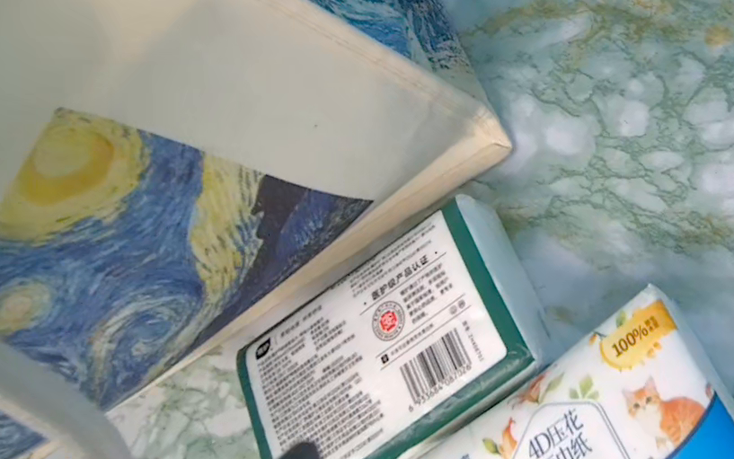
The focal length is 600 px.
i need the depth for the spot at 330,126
The distance from the camera to the spot at 330,126 is 27.5 cm.
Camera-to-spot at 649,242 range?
Measured from the camera, the spot at 649,242 is 30.7 cm away.
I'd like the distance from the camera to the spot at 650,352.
The scene depth at the spot at 650,352 is 24.0 cm.
